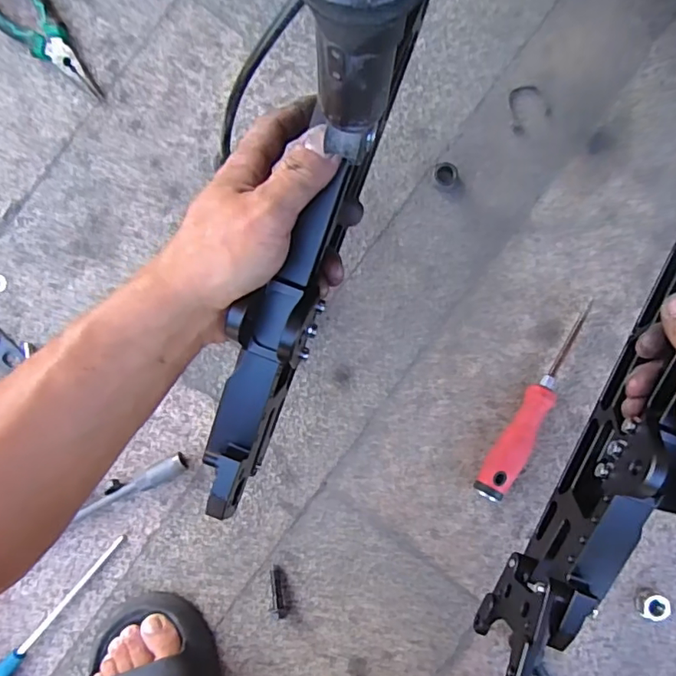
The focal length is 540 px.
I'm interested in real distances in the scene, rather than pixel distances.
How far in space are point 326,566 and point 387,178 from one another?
0.380 meters

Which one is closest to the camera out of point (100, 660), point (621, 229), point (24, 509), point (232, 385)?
point (24, 509)

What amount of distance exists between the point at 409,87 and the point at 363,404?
0.310 meters

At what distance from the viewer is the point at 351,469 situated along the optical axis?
0.502m

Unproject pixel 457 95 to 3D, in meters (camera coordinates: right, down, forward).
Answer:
(0.115, -0.226, 0.561)

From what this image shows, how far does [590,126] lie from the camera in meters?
0.554

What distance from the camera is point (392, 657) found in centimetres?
47.0

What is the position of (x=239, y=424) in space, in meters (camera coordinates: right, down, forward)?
(-0.060, 0.055, 0.322)

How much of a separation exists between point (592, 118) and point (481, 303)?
0.677 ft

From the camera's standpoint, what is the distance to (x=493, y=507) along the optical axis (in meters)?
0.497

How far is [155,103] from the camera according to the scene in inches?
22.17

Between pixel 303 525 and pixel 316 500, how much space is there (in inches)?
1.07

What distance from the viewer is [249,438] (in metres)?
0.322

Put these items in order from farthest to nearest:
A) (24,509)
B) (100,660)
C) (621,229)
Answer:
1. (621,229)
2. (100,660)
3. (24,509)

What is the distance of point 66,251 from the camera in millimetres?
542

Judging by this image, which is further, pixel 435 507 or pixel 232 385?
pixel 435 507

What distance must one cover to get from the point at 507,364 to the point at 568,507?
190 millimetres

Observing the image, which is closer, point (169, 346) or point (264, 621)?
point (169, 346)

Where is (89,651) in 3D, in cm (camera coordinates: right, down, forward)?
(-23.9, 30.2, 47.5)

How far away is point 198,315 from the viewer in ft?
0.893

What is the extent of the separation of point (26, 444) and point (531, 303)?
44.6cm

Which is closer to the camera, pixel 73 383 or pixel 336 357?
pixel 73 383

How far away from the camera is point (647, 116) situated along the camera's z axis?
55.5cm
